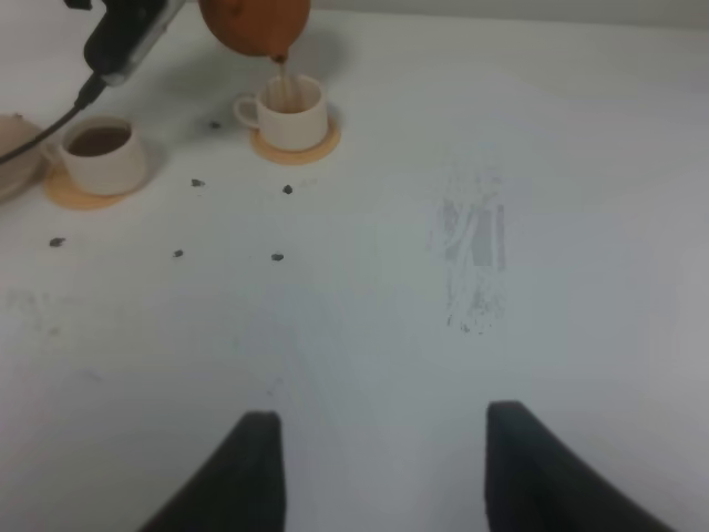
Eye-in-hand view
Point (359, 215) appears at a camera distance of forty-nine centimetres.
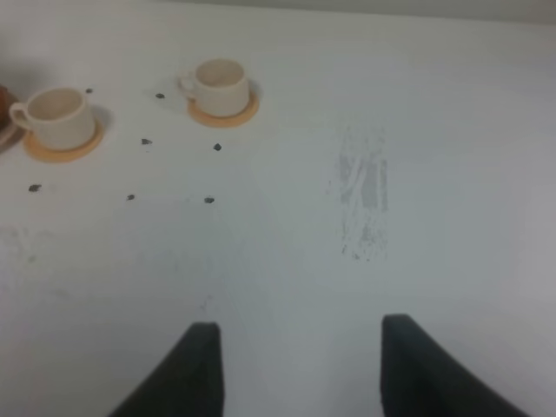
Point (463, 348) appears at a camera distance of thirty-six centimetres.
